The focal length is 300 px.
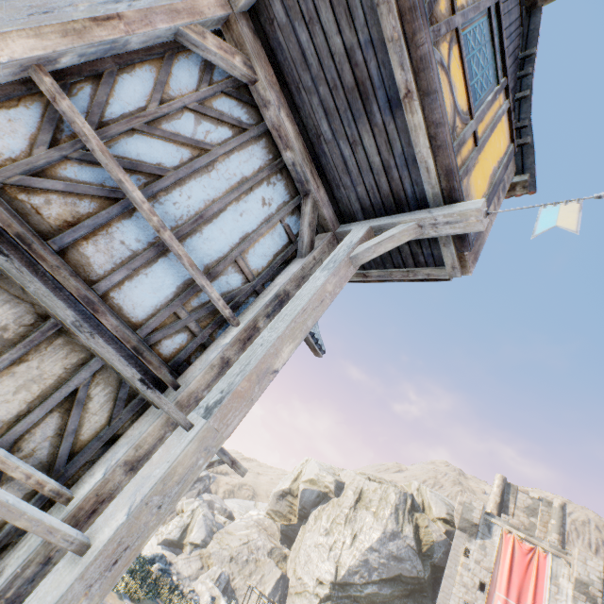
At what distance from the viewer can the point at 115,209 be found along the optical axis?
2.61 metres

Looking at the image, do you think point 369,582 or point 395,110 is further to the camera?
point 369,582

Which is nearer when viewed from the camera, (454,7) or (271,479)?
(454,7)

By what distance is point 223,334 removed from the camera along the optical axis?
3.25 meters

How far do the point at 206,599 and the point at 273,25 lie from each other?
1691 centimetres

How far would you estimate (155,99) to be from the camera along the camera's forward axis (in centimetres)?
282

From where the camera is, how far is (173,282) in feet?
9.91

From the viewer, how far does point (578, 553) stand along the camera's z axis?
73.2 ft

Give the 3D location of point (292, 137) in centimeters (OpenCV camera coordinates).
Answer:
(-12, -195, 357)

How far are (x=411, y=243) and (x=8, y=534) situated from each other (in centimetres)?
460

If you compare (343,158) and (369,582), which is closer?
(343,158)

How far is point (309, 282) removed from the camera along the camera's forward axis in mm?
3283

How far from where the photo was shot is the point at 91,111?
247 cm

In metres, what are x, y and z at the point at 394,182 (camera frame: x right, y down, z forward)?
(1.06, -1.36, 3.44)

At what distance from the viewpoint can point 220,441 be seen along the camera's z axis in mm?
2344

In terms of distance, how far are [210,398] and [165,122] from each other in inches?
104

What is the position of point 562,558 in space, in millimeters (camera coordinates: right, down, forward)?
(19519, 19236, 22672)

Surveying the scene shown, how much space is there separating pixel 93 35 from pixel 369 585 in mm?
34724

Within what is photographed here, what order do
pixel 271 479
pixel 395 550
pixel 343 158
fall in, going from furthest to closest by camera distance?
pixel 271 479
pixel 395 550
pixel 343 158

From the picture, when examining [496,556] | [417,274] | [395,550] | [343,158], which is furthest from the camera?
[395,550]

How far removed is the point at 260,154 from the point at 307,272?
1561 millimetres

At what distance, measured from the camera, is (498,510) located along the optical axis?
96.9 feet

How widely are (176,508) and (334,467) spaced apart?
63.4ft
